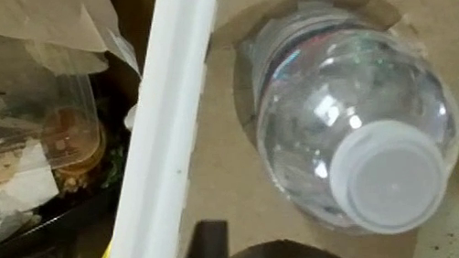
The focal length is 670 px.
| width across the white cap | 2.8 centimetres |
